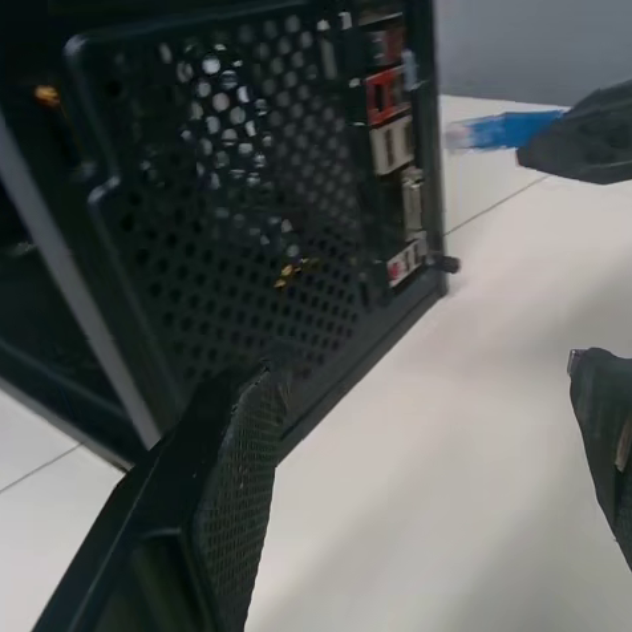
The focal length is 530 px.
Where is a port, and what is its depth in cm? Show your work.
Pixel: (392, 140)
Edge pixels: (390, 123), (395, 170)
Apparent span = √((395 - 390)² + (170 - 123)²) = 47 px
Real span ≈ 2.0 cm
Depth = focal length · real span / apparent span = 530 · 2.0 / 47 = 22.6 cm
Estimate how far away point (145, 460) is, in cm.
6.8
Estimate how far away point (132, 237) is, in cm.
13.9
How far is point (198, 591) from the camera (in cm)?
6.2
